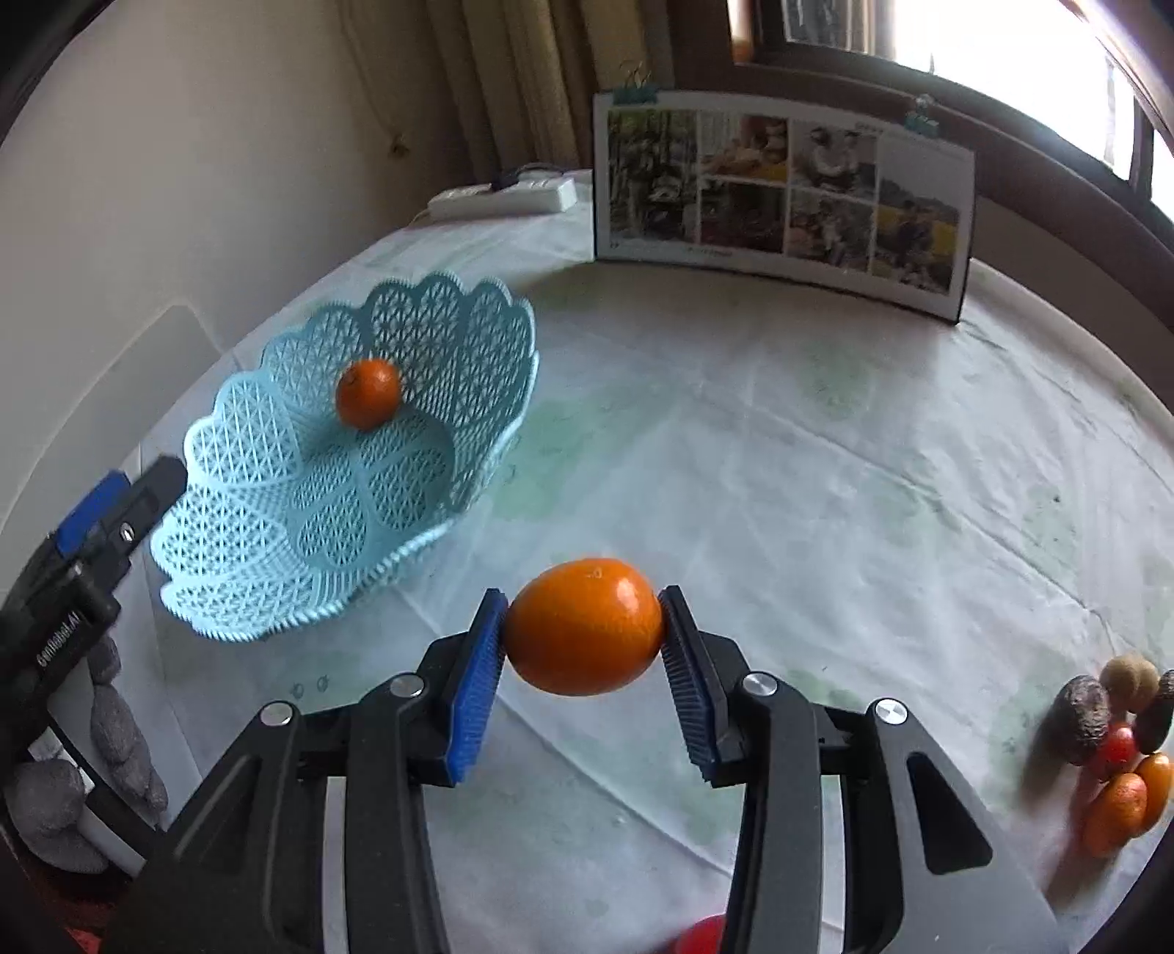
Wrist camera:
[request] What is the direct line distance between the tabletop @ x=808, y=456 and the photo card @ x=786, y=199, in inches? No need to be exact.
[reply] 8 inches
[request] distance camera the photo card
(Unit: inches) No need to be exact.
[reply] 10 inches
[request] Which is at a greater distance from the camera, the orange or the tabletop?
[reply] the tabletop
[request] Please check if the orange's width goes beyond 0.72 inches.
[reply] yes
